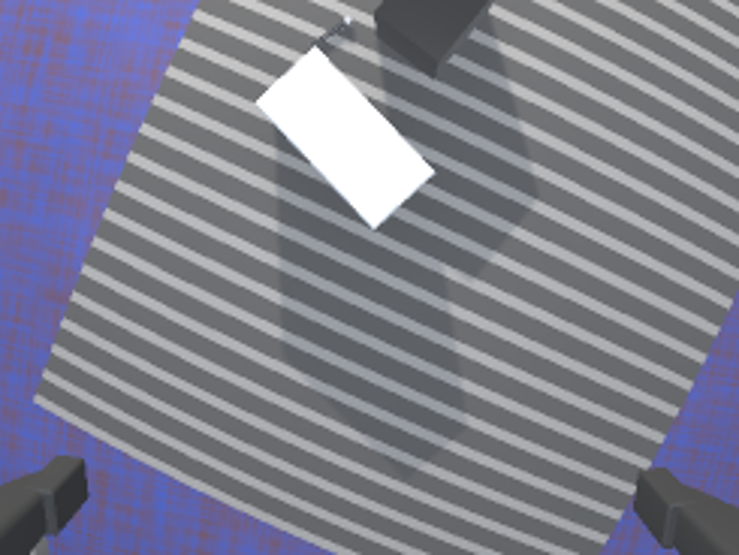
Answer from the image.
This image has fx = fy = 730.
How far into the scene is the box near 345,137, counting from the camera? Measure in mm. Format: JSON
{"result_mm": 317}

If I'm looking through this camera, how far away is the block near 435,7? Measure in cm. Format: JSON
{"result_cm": 31.5}

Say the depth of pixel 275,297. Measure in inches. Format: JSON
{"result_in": 15.1}

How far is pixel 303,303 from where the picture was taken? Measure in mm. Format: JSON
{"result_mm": 384}

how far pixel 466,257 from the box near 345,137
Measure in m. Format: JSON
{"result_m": 0.100}

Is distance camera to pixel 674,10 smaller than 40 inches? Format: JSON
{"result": true}

